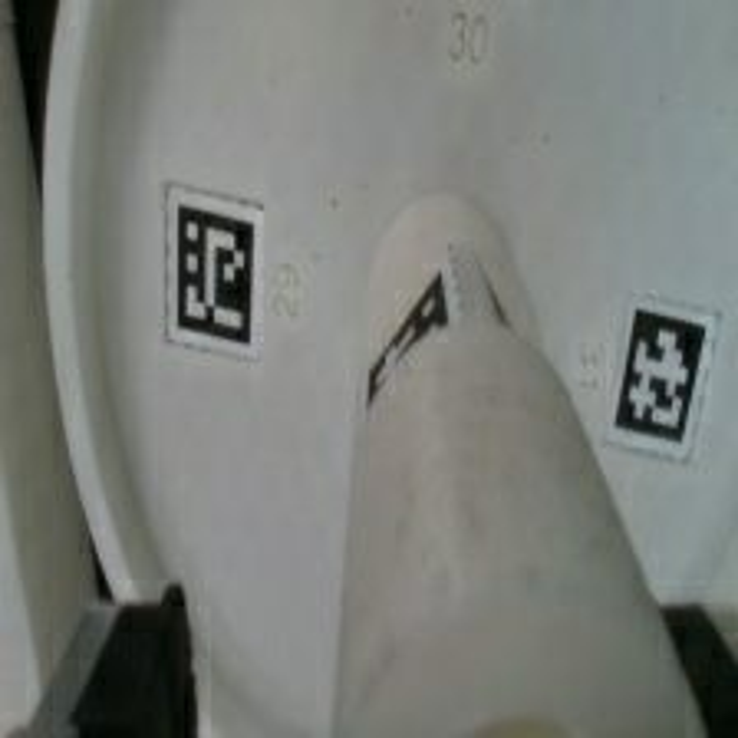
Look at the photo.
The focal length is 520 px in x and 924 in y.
| camera-to-surface at (225, 420) distance | 14.8 centimeters |
| nearer the camera, the surface at (163, 146) or the surface at (311, 700) | The surface at (163, 146) |
| camera depth of the surface at (686, 344) | 14.1 centimeters |
| est. distance the surface at (357, 588) to the surface at (225, 420) | 9.2 centimeters |
